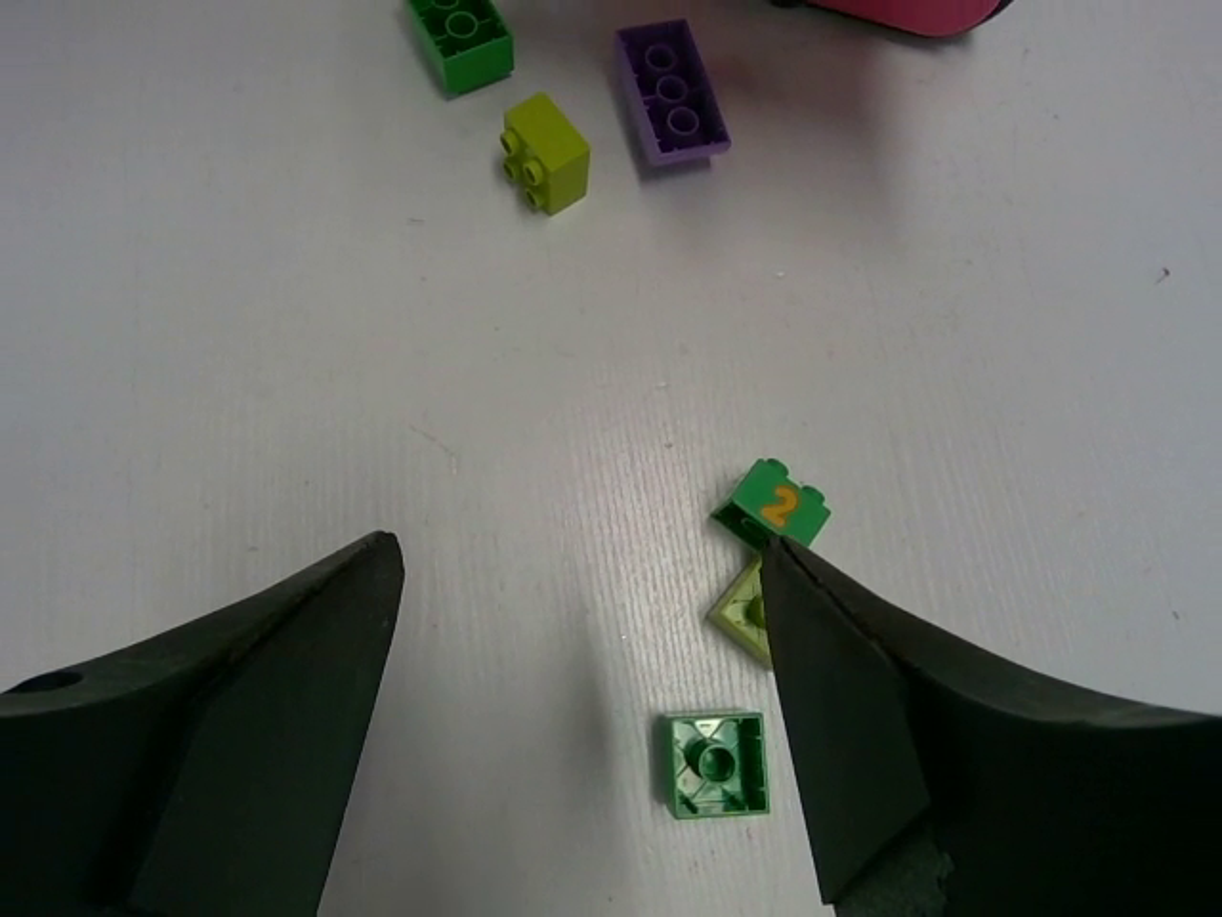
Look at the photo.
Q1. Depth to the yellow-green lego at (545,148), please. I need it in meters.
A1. 0.285

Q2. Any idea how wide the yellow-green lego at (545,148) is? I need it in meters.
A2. 0.044

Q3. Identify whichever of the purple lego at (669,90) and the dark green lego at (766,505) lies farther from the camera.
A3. purple lego

